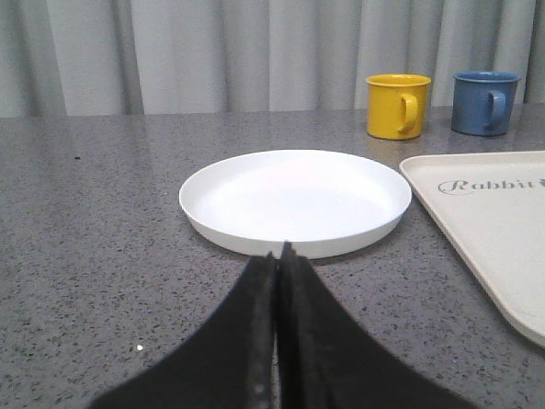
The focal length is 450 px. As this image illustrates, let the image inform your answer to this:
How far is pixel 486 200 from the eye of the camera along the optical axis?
1.224 ft

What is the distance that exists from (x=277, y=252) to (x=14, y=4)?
62.3 centimetres

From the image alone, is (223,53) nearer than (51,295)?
No

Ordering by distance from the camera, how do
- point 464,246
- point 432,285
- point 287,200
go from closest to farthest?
point 432,285, point 464,246, point 287,200

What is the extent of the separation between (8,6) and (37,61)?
83mm

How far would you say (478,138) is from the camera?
54.4cm

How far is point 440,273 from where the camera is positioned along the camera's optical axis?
284 millimetres

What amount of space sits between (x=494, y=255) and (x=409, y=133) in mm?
279

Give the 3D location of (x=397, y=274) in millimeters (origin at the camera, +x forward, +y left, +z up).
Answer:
(286, -79, -44)

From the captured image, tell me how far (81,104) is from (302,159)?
1.434 ft

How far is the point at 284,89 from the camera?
27.90 inches

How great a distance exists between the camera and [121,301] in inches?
10.68

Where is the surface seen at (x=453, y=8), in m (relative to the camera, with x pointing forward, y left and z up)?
(0.653, -0.267, 0.288)

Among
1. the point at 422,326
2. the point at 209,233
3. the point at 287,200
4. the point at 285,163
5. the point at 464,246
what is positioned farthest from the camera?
the point at 285,163

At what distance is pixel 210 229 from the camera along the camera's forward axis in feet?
1.02

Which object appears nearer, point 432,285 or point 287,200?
point 432,285

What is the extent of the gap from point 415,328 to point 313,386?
0.19 metres

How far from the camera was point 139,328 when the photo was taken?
0.815ft

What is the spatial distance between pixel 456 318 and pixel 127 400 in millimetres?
223

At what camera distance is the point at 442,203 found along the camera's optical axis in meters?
0.37

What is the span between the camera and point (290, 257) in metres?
0.12

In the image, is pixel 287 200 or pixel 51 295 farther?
pixel 287 200

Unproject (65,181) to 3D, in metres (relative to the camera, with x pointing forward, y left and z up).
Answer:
(0.459, 0.208, 0.023)
